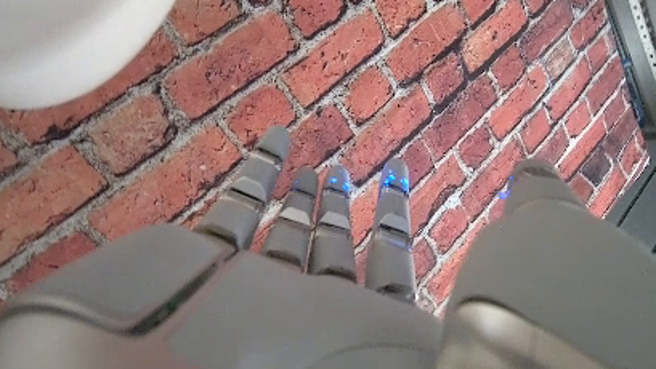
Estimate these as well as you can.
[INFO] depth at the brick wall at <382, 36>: 56.8 centimeters
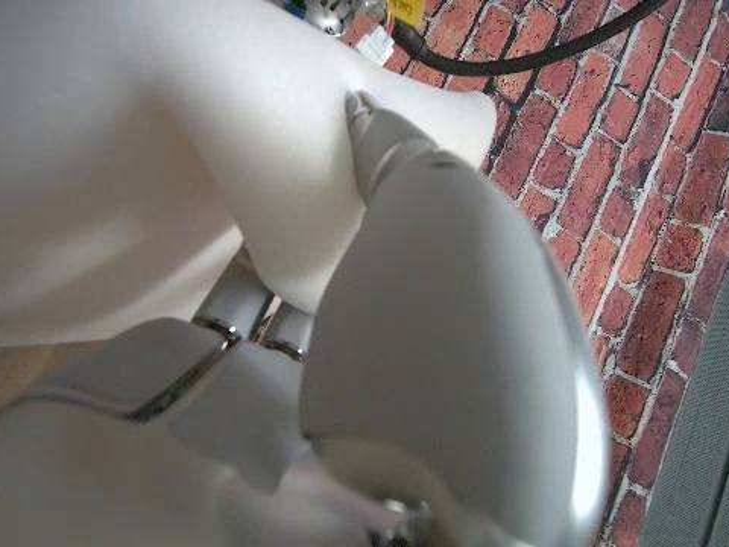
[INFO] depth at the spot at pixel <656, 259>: 61.3 centimeters
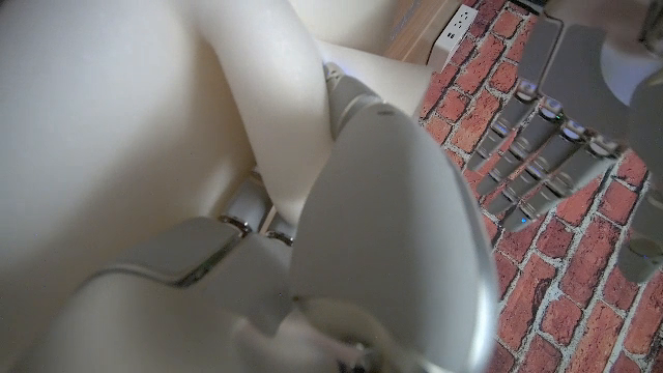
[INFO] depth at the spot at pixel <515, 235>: 51.4 centimeters
